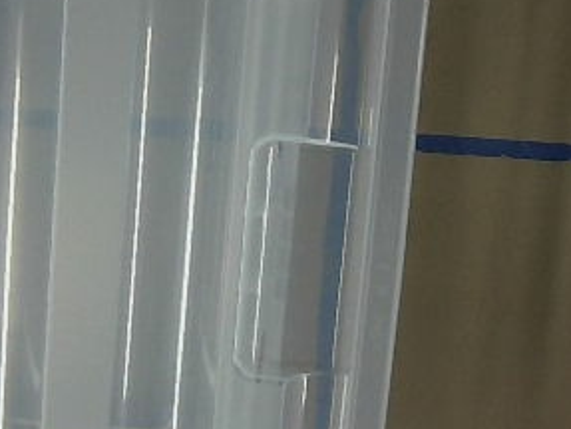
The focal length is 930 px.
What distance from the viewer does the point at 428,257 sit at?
50.3 centimetres

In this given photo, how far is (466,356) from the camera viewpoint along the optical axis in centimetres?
51.5

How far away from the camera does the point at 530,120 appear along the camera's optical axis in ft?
1.595

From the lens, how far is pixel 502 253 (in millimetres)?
502

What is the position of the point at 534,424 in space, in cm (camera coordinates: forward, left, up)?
(52.4, -13.7, -11.5)

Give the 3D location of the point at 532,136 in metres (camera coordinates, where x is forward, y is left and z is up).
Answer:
(0.488, -0.130, 0.042)

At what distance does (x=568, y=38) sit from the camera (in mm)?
476

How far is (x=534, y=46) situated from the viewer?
47.7 centimetres

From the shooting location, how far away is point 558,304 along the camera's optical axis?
0.509m

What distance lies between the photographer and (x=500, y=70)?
0.480 meters

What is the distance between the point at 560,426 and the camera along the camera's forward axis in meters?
0.525
